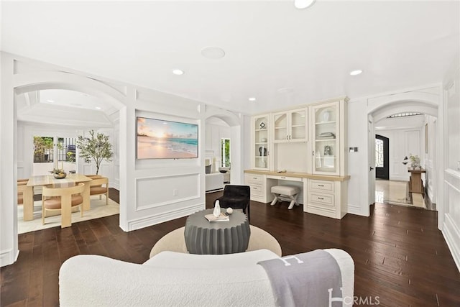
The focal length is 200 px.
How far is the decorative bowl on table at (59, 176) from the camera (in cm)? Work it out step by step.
Edges: (53, 176), (66, 174)
True size ≈ 29.2 cm
Size in the image = sqrt((66 - 53)^2 + (176 - 174)^2) = 13 px
Depth = focal length * true size / size in the image = 200 * 29.2 / 13 = 449.2 cm
